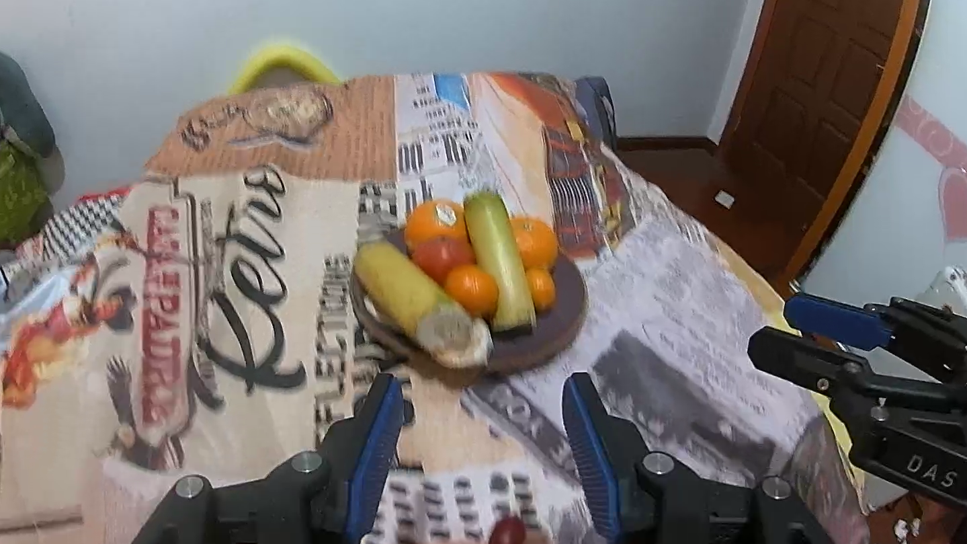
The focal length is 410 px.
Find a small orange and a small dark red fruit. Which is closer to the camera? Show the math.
Small orange: pixel (541, 286), depth: about 32.0 cm
Small dark red fruit: pixel (508, 534), depth: about 19.4 cm
Compare the depths: 19.4 < 32.0
Closer to the camera: small dark red fruit
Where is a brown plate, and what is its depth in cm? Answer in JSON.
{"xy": [519, 350], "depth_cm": 28.3}
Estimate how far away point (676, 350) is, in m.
0.320
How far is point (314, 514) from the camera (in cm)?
6.4
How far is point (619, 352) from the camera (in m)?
0.317
